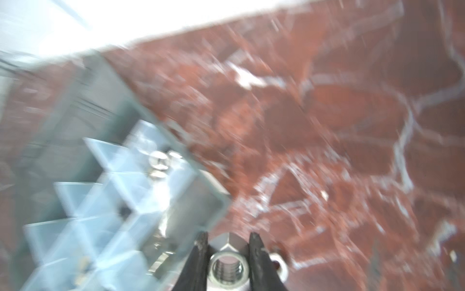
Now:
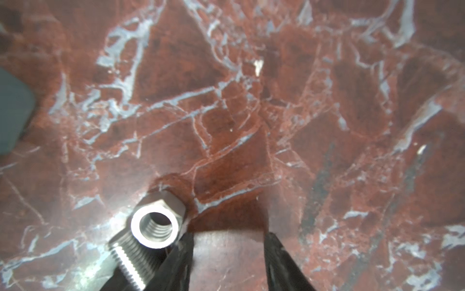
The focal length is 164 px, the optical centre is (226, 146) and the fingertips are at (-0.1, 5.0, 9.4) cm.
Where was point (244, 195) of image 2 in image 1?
[322, 264]
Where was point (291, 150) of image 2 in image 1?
[349, 240]
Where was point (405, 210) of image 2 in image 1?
out of view
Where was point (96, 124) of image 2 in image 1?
[251, 212]
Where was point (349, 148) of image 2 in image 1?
[390, 245]
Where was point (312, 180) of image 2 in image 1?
[367, 262]
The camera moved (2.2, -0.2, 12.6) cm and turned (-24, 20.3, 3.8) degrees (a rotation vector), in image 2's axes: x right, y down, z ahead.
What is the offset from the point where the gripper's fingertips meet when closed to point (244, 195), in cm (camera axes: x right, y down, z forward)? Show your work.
In image 1: (322, 264)
Lens distortion: small, but non-square pixels can throw off triangulation
Depth by eye ≈ 9.3 cm
Right of the camera ≈ 1.0 cm
Down from the camera ≈ 2.6 cm
From the fingertips = (right, down, depth) - fingertips = (1.0, 2.6, 9.3) - (-0.1, 5.0, 9.4) = (1.1, -2.4, -0.1) cm
If I closed now, would that point be between the fingertips? no
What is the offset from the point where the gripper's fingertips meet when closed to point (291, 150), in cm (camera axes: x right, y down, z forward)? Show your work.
In image 1: (349, 240)
Lens distortion: small
With the camera's turn undone = (349, 240) rotated by (24, -20.3, -3.8) degrees = (269, 150)
Shift in x = 269 - 291 = -22 px
Pixels from centre = 269 - 226 = 43 px
Depth = (focal length * move right - pixels from centre * move ahead) / shift = (164 * 2.2 - 43 * 12.6) / (-22) = (360.8 - 541.8) / (-22) = -181 / (-22) = 8.2 cm
Right of the camera = (x - centre x) * depth / focal length = (291 - 226) * 8.2 / 164 = 3.2 cm
Down from the camera = (y - centre y) * depth / focal length = (150 - 146) * 8.2 / 164 = 0.2 cm
From the fingertips = (right, down, depth) - fingertips = (3.2, 0.2, 8.2) - (-0.1, 5.0, 9.4) = (3.3, -4.8, -1.2) cm
If I closed now, would that point be between the fingertips? no
